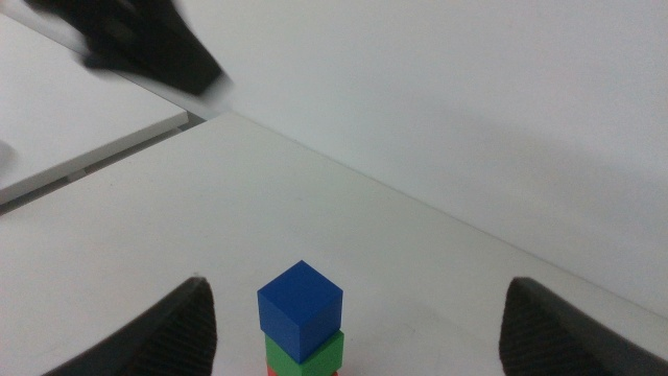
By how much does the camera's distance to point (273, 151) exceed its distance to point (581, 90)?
Approx. 29.4 cm
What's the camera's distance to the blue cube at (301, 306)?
Approx. 36.5 cm
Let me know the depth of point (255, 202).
Approx. 68.5 cm
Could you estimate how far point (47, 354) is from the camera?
Approx. 48.7 cm
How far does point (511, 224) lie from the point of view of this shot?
Approx. 61.8 cm
